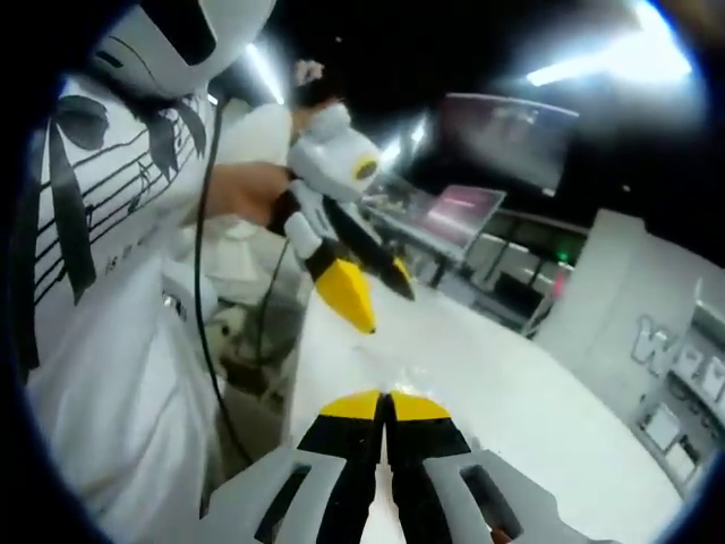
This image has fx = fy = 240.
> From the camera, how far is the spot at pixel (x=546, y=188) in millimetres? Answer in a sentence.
The distance from the camera to the spot at pixel (x=546, y=188) is 511mm.
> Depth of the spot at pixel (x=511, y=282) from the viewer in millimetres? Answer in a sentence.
From the lens, the spot at pixel (x=511, y=282) is about 3117mm away.
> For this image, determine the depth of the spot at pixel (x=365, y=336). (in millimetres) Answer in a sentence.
The z-distance from the camera to the spot at pixel (x=365, y=336) is 246mm.
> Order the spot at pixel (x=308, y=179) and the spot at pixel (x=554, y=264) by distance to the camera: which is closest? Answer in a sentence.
Of the spot at pixel (x=308, y=179) and the spot at pixel (x=554, y=264), the lower depth value goes to the spot at pixel (x=308, y=179).
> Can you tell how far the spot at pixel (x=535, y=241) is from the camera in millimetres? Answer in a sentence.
The spot at pixel (x=535, y=241) sits 3329mm from the camera.
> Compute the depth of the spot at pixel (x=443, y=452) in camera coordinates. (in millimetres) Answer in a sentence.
Seen from the camera, the spot at pixel (x=443, y=452) lies at a depth of 59mm.
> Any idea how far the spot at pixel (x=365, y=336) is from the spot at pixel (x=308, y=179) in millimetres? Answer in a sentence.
The actual distance between the spot at pixel (x=365, y=336) and the spot at pixel (x=308, y=179) is close to 162mm.
